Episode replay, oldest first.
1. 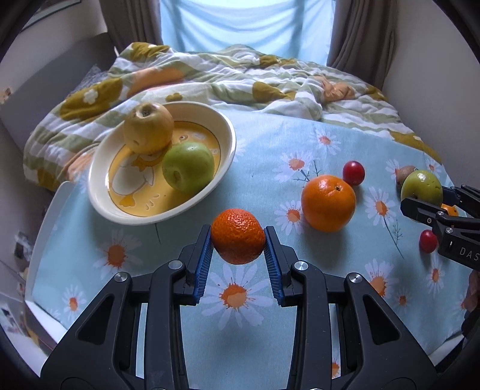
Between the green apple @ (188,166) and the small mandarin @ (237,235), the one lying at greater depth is the green apple.
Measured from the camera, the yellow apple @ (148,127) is 195 millimeters away.
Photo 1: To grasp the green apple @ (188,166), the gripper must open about 52 millimeters.
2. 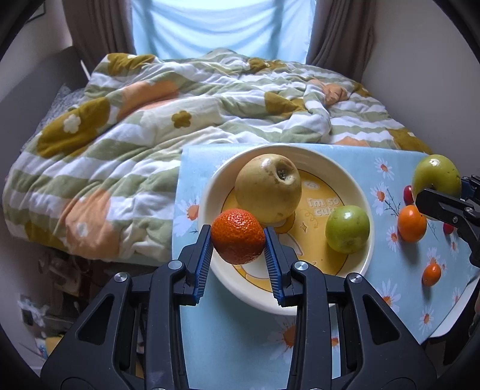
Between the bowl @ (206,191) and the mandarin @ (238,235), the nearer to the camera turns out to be the mandarin.
